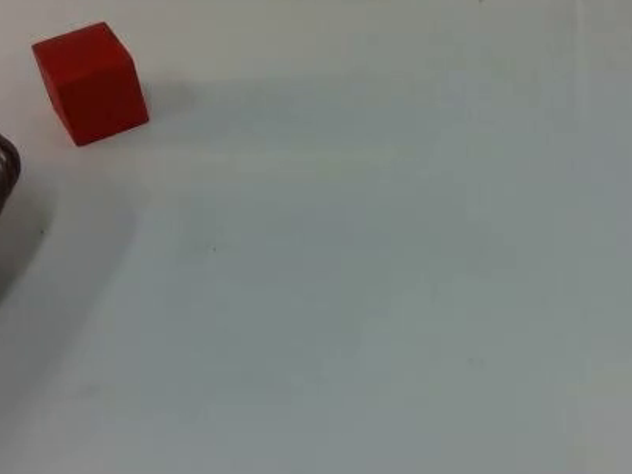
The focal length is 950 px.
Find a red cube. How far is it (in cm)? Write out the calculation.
Pixel: (88, 82)
Edge pixels: (73, 30), (111, 134)
Span in pixels = √((111 - 73)² + (134 - 30)²) = 111 px
Real span ≈ 6.7 cm
Distance = focal length · real span / span in pixels = 950 · 6.7 / 111 = 57.3 cm
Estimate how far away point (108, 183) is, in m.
0.585
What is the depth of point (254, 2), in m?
0.712
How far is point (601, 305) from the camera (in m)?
0.510
